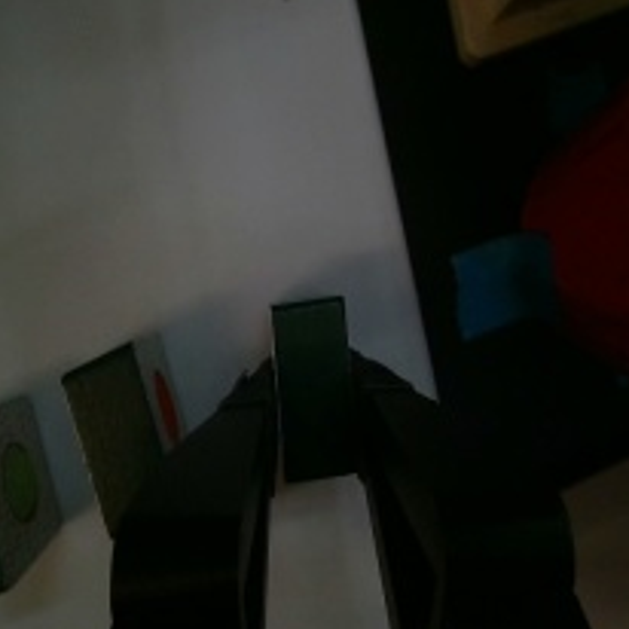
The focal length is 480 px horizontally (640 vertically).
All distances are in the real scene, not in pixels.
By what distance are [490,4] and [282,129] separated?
0.248 ft

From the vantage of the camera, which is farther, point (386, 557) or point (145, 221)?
point (145, 221)

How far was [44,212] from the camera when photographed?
155 millimetres

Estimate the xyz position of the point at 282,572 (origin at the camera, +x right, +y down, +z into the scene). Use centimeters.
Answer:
(-1.1, 6.9, 16.8)

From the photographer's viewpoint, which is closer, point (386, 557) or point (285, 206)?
point (386, 557)

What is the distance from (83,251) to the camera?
157 millimetres

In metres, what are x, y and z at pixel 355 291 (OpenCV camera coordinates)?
(0.014, -0.006, 0.169)

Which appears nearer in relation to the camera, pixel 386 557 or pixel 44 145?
pixel 386 557

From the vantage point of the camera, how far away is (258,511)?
9.5 centimetres

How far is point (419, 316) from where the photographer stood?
172 mm

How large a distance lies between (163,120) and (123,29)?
0.026 meters

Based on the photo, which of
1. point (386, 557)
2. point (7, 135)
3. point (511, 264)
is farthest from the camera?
point (511, 264)

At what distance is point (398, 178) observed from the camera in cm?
17.0

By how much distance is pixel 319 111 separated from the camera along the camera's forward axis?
0.166 meters

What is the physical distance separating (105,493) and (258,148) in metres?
0.095

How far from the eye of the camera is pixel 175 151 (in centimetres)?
16.0

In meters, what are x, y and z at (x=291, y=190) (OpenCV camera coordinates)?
(-0.008, -0.032, 0.166)

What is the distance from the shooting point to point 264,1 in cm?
16.3

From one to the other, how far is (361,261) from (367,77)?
48 millimetres

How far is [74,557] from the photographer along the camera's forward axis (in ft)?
0.523

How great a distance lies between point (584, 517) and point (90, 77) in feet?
0.692

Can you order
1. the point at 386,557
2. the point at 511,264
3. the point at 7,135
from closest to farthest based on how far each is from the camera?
the point at 386,557 → the point at 7,135 → the point at 511,264

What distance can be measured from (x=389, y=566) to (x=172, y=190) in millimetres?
112
